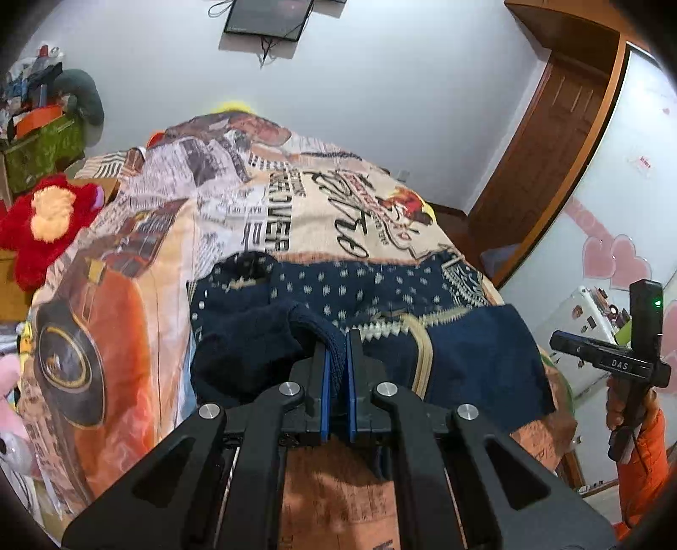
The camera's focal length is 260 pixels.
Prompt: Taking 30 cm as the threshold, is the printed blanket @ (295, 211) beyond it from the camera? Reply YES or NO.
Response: YES

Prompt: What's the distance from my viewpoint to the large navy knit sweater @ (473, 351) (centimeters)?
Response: About 21.7 cm

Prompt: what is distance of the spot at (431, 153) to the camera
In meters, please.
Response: About 1.757 m

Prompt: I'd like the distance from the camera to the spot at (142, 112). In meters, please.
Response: About 0.923 m

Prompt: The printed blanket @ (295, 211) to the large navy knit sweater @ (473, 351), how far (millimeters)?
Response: About 355 mm

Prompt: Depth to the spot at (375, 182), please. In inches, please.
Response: About 26.4 in

